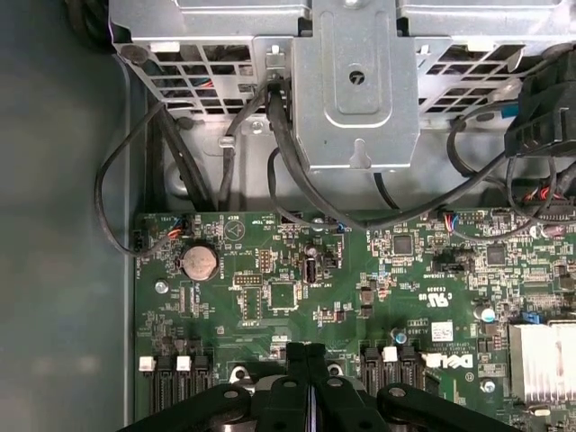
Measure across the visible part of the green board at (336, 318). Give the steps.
True span ≈ 22.5 cm
Opposite edges: (135, 313), (508, 324)
Span in the image = √((508 - 135)² + (324 - 313)²) = 373 px
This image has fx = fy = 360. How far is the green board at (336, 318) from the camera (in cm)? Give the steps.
Depth = focal length × true span / span in the image = 360 × 22.5 / 373 = 21.7 cm
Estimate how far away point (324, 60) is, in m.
0.139
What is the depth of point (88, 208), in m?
0.169
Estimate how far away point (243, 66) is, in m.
0.164
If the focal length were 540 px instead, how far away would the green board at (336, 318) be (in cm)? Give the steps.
Depth = focal length × true span / span in the image = 540 × 22.5 / 373 = 32.6 cm
